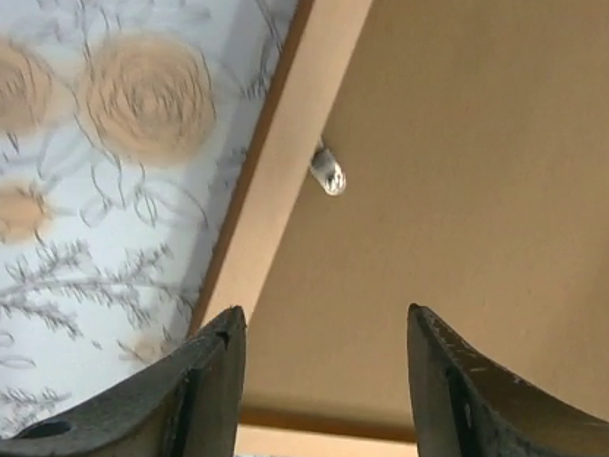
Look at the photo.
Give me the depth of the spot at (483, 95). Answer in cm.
19.3
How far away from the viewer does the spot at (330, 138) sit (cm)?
18.9
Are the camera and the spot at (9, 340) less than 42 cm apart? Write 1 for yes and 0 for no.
1
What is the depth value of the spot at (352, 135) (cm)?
19.0
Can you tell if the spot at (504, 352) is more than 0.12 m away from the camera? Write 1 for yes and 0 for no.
1
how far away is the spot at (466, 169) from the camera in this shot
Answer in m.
0.204
